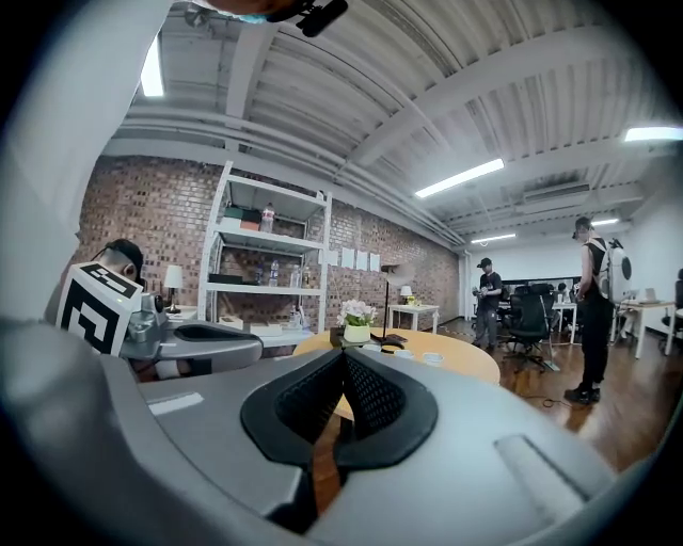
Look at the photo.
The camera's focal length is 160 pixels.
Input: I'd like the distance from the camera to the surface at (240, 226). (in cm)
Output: Approximately 107.3 centimetres.
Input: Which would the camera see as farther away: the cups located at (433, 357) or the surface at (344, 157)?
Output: Probably the surface at (344, 157).
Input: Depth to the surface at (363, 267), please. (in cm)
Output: 248.5 centimetres.
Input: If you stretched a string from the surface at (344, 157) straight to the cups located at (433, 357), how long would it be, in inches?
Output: Roughly 102.9 inches.
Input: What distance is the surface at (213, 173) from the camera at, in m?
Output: That's 1.380 metres.
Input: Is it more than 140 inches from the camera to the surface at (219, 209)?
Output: no
